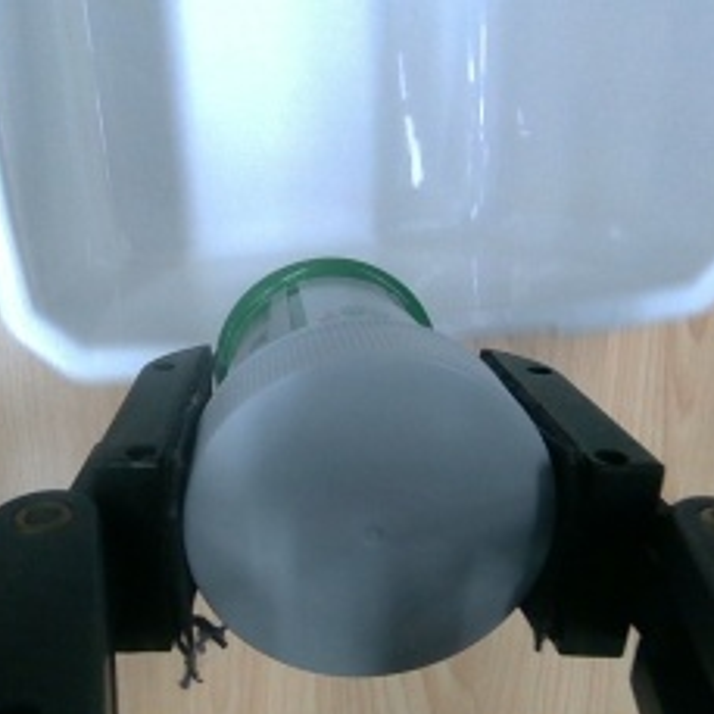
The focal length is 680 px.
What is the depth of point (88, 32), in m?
0.242
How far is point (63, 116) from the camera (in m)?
0.249
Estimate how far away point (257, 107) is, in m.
0.257
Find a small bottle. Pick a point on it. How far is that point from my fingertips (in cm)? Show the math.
Where the fingertips would meet: pixel (330, 413), depth ≈ 11.2 cm
Small bottle: pixel (372, 491), depth ≈ 7.4 cm
Forward = object depth - fingertip depth = 7.4 - 11.2 = -3.8 cm
Right of the fingertips ≈ 0.2 cm
Down from the fingertips ≈ 0.6 cm
Distance = sqrt(forward^2 + right^2 + down^2) = sqrt((-3.8)^2 + 0.2^2 + 0.6^2) = 3.9 cm
